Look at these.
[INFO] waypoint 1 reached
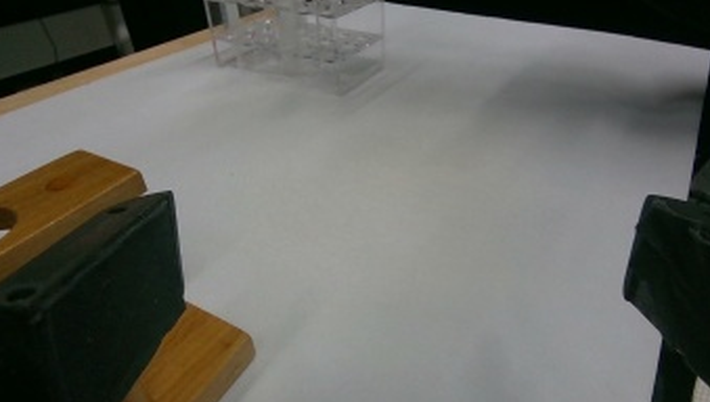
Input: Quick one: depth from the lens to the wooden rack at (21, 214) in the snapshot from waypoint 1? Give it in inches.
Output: 5.5 inches
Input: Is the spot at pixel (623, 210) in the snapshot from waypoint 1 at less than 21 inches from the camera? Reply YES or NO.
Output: YES
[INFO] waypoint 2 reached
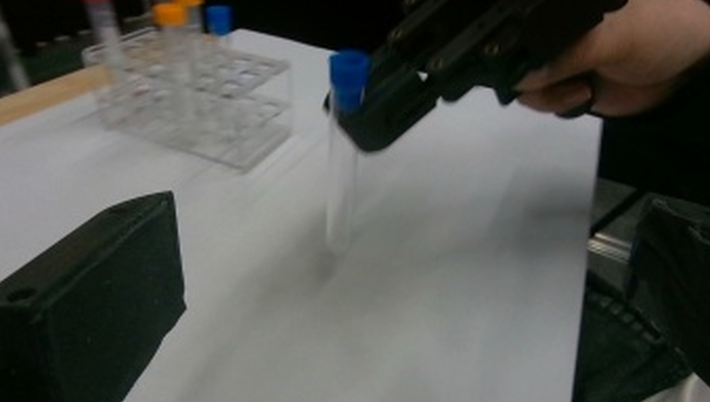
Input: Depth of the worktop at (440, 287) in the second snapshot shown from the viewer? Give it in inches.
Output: 11.6 inches
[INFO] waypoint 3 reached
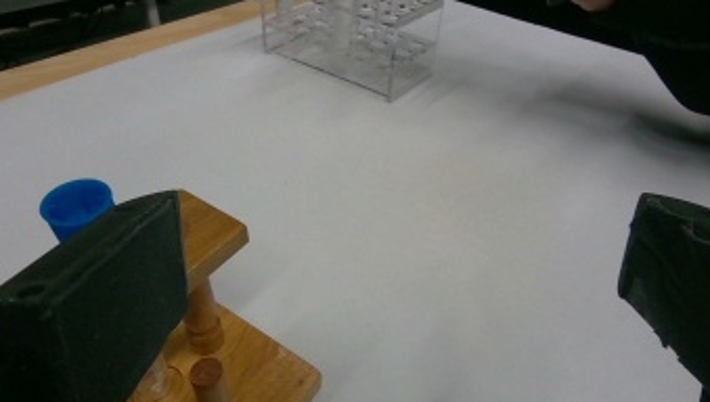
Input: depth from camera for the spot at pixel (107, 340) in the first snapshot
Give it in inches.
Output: 2.6 inches
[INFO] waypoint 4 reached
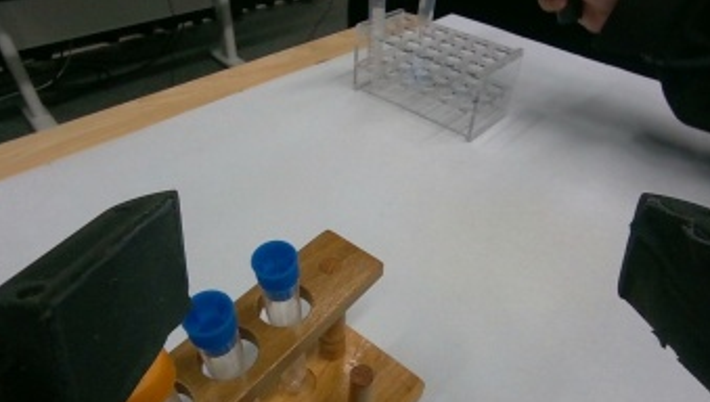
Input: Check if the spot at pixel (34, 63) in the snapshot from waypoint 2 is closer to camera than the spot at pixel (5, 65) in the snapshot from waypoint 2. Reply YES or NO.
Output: NO
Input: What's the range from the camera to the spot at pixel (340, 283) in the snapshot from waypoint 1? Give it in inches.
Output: 8.9 inches
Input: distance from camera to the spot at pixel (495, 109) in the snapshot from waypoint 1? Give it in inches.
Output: 14.7 inches
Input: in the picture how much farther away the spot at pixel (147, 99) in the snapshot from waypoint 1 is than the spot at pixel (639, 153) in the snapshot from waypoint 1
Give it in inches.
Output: 4.1 inches
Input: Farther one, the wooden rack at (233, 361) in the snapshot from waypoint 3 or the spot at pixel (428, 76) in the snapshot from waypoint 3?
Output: The spot at pixel (428, 76) in the snapshot from waypoint 3
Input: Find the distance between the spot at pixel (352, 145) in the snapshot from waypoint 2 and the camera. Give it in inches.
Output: 8.6 inches
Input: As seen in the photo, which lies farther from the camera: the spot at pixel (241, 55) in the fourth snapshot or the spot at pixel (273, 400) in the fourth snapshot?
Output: The spot at pixel (241, 55) in the fourth snapshot
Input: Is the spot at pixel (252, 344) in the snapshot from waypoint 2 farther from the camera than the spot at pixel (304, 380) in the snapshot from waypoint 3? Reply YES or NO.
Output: YES
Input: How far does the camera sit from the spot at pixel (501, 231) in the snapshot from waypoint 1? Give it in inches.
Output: 10.0 inches
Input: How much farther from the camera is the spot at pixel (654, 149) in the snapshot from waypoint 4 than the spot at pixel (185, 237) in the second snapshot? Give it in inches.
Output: 4.9 inches
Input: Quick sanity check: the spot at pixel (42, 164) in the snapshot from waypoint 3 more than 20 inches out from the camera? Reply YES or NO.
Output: NO
